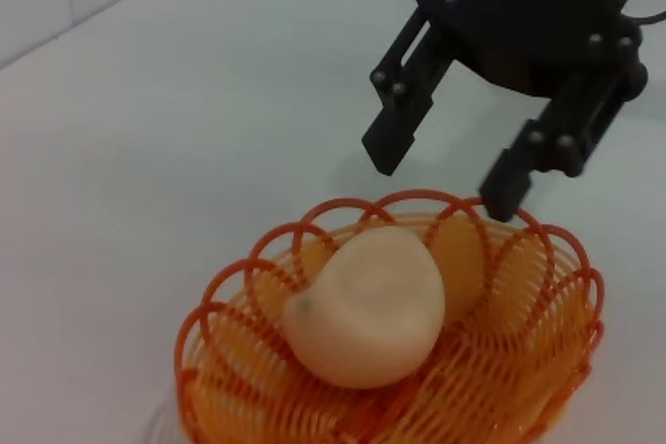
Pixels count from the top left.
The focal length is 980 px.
Operator: Can I get the width of the pastry? Round it.
Robot: 7 cm
Operator: From this vantage point, how far off is the basket? Round it.
Robot: 37 cm
